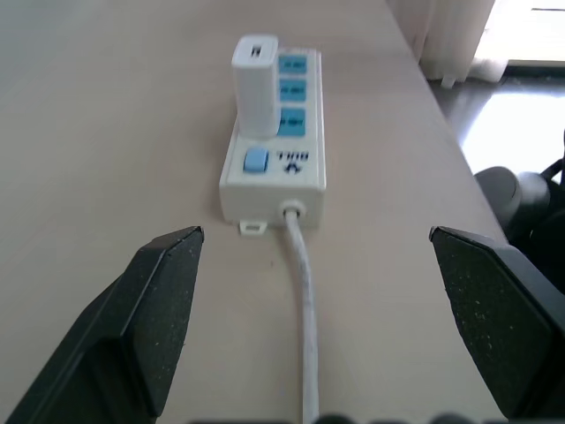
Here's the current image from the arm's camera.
Point (144,382) lies at roughly 6.4 cm from the camera.
In terms of distance to the camera, between point (522,333) and point (511,211) the larger belongs to point (511,211).
The direct distance between point (487,177) and point (284,143) works out to 31.6 cm.
As far as I can tell, point (487,177) is 40.7 cm from the camera.
From the viewpoint of this photo, point (514,342) is 6.7 cm away.
The distance from the camera to point (298,262) is 18.0 cm.
The range from the camera to point (284,143) is 20.2 cm.
Taking depth into account, point (514,342) and point (511,211) are 37.6 cm apart.
